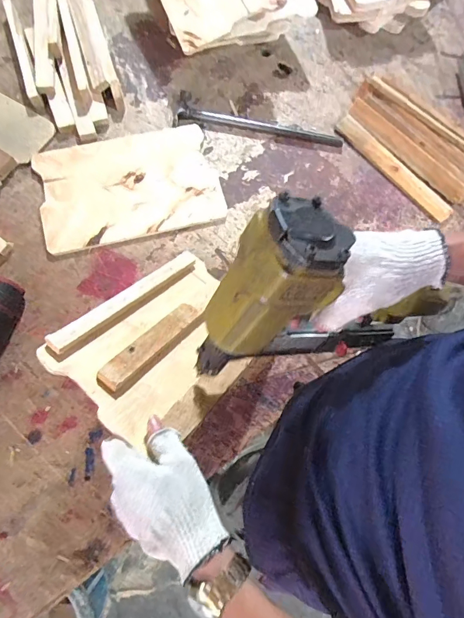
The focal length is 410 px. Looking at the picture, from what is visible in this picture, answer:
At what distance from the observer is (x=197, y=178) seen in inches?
26.51

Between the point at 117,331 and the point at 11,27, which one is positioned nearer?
the point at 117,331

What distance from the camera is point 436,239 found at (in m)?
0.346

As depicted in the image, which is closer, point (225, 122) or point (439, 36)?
point (225, 122)

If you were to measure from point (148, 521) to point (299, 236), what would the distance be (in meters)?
0.275

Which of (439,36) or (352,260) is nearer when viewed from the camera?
(352,260)

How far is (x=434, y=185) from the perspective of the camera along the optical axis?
0.689 meters

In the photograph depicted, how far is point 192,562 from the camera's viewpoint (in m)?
0.336

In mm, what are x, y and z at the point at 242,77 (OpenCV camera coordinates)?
(20, -428, 754)

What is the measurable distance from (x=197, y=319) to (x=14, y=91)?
538mm

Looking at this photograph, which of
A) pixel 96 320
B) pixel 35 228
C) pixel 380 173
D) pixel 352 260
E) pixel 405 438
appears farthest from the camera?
pixel 380 173

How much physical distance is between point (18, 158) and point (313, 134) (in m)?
0.505

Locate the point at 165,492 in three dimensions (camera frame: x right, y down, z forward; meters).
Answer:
(-0.060, 0.164, 0.364)

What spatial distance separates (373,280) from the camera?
1.148 ft

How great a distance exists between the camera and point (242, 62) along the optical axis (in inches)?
30.02

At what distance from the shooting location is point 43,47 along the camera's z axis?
2.286ft

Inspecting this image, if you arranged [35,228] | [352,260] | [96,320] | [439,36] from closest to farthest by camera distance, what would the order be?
[352,260], [96,320], [35,228], [439,36]

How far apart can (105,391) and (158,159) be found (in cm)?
41.1

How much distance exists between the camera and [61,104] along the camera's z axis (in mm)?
684

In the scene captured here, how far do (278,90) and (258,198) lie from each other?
0.229m

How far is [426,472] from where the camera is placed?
10.64 inches

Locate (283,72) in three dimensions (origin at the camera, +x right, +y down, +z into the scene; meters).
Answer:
(0.097, -0.443, 0.763)

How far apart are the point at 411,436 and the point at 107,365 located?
0.307 meters
